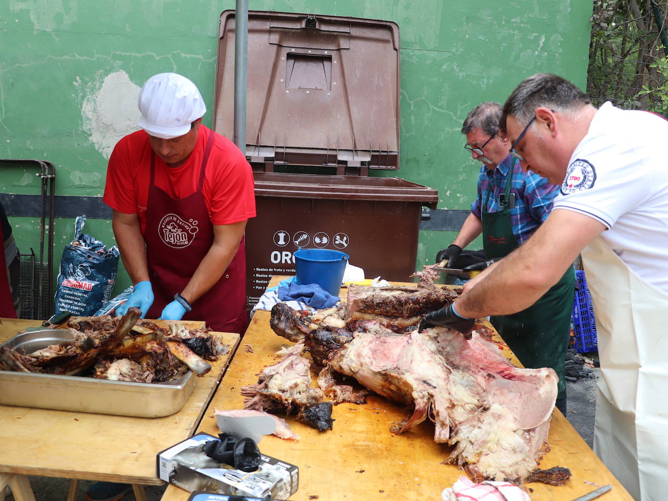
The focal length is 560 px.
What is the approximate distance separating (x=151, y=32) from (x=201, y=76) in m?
0.62

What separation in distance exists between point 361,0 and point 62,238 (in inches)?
152

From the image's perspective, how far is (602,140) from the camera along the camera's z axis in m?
1.76

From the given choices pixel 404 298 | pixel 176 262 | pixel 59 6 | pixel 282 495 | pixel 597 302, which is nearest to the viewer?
pixel 282 495

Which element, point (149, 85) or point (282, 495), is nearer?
point (282, 495)

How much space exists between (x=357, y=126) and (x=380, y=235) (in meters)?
1.48

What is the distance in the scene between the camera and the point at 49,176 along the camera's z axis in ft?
17.9

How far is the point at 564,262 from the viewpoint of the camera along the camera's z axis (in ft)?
5.58

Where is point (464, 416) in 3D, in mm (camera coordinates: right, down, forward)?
(453, 577, 1927)

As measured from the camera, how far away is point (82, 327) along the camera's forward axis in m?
2.43

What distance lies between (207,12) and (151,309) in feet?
10.9

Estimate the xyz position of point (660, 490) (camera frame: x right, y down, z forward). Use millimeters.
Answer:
(1126, 830, 1911)

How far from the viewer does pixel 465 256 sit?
4.01 m

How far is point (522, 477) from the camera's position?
1.69 m

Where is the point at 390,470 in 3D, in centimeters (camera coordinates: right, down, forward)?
(17, 68, 172)

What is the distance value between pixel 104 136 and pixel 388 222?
122 inches

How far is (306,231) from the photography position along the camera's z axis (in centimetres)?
438

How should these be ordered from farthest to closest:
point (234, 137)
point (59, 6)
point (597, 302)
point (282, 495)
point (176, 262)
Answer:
point (59, 6)
point (234, 137)
point (176, 262)
point (597, 302)
point (282, 495)

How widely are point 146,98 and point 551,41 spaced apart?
452 cm

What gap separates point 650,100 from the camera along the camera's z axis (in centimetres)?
710

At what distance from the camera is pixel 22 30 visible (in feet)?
17.5

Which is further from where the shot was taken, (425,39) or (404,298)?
(425,39)

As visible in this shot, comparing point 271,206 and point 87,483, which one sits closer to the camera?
point 87,483
